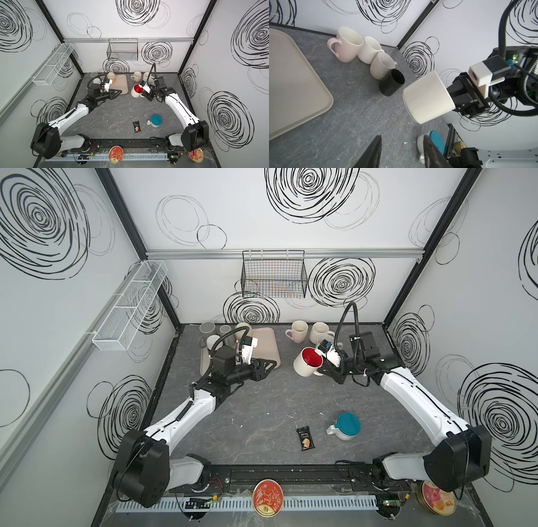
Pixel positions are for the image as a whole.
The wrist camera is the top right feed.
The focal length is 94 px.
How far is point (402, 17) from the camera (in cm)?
61.4
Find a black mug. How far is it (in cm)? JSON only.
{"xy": [392, 83], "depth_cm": 38.0}
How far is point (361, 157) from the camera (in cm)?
6.5
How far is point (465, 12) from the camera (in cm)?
56.0
